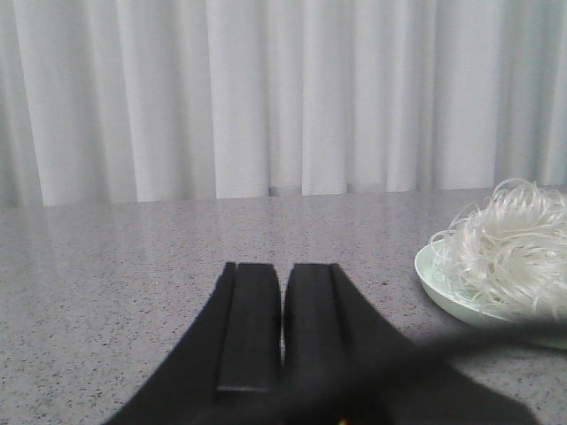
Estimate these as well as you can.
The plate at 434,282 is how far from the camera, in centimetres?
~37.5 cm
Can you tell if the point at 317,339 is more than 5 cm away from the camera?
yes
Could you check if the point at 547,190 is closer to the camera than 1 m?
yes
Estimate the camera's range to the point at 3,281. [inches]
~17.3 in
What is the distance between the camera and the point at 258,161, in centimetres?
~73.0 cm
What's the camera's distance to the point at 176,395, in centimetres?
~6.4 cm
